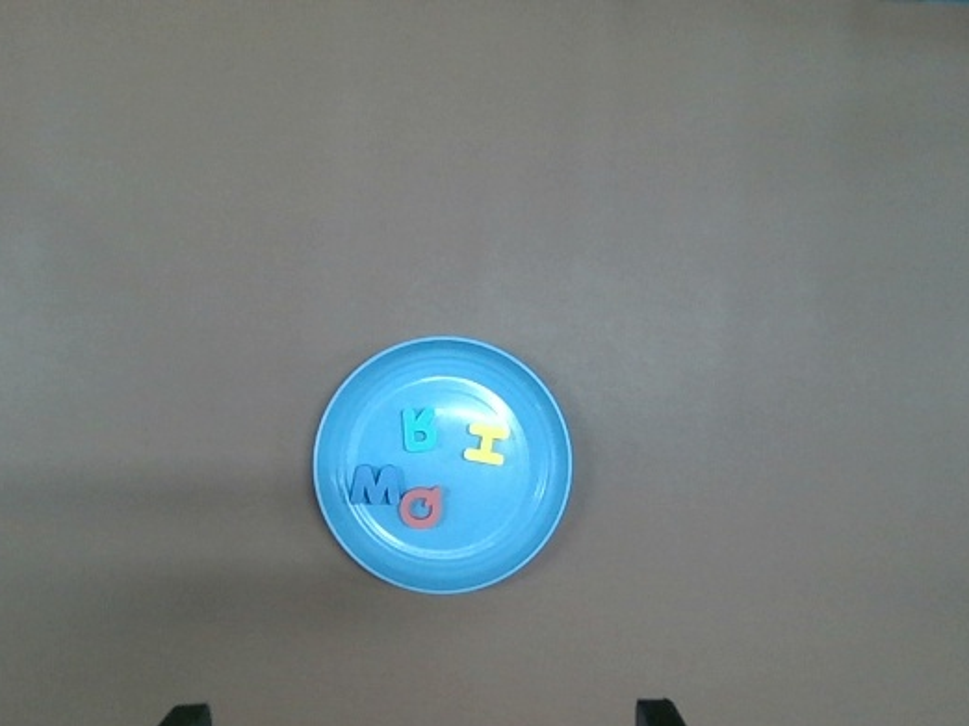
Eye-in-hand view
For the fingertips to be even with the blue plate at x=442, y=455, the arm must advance 16.1 inches.
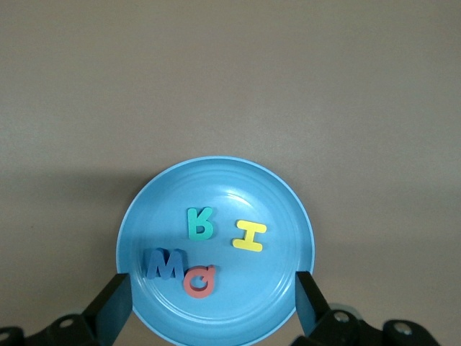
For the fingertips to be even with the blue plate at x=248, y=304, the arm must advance 4.8 inches.
